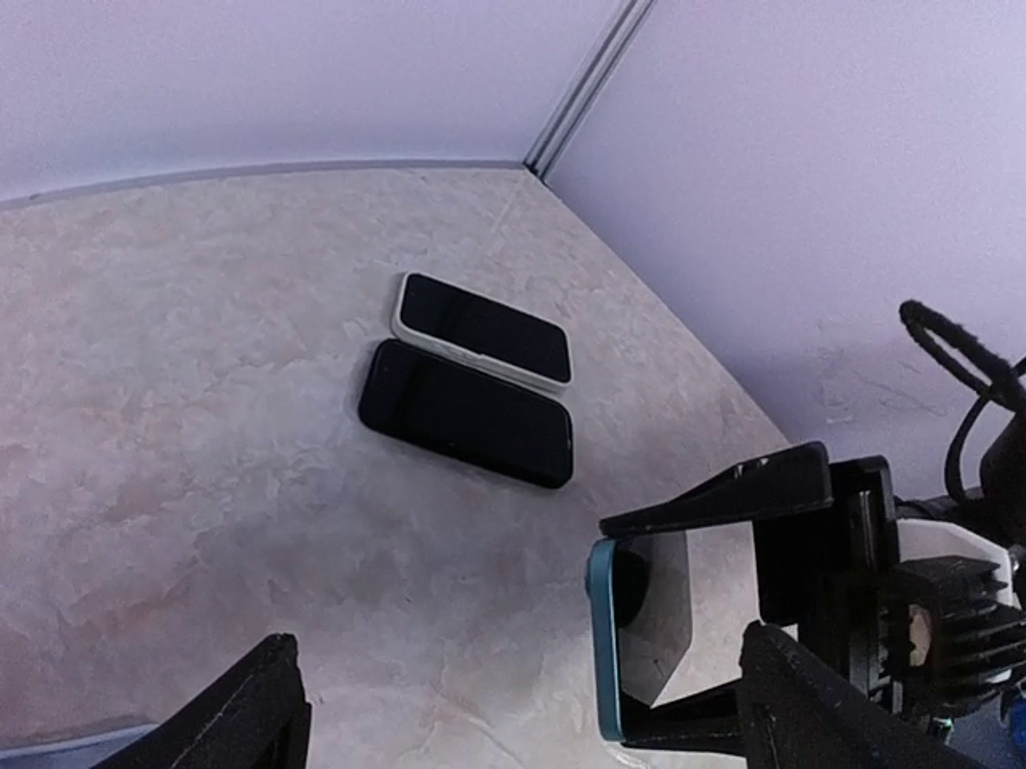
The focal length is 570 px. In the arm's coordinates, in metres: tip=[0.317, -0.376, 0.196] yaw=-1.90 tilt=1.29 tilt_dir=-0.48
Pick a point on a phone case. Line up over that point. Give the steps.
Phone case: pixel (436, 345)
Where the gripper would land: (334, 762)
Error right in the image: about 0.024 m
Error up in the image: about 0.279 m
Image right, in the arm's axes = (cos(yaw), sin(yaw)) = (cos(-1.90), sin(-1.90)) = (-0.323, -0.946)
Image up, in the arm's axes = (-sin(yaw), cos(yaw)) = (0.946, -0.323)
Move = error right * image right + error up * image up = 0.024 * (-0.323, -0.946) + 0.279 * (0.946, -0.323) = (0.256, -0.113) m
Goal = tip + move = (0.317, -0.376) + (0.256, -0.113) = (0.573, -0.489) m
Distance to move = sqrt(0.256^2 + (-0.113)^2) = 0.280 m
Lined up already (within 0.02 m)? 0.280 >= 0.02, so no
